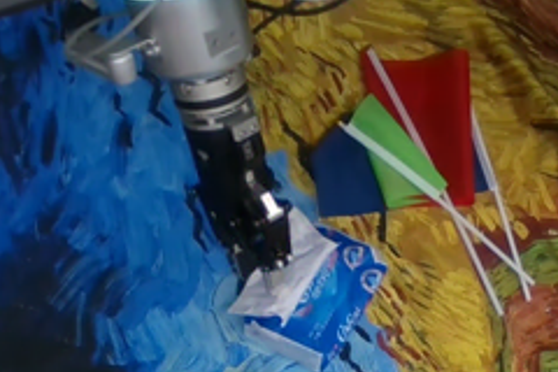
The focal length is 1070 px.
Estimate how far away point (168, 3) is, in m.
0.88
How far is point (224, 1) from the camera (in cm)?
89.4
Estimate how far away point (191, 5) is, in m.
0.88
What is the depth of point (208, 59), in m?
0.91
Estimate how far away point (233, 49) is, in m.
0.92
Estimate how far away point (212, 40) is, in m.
0.90
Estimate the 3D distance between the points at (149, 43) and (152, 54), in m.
0.01
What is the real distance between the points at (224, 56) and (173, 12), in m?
0.06
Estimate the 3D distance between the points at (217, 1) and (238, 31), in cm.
3.3
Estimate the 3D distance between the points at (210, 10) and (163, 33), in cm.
4.4
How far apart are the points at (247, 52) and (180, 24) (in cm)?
6.6
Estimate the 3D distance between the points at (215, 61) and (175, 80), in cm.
3.9
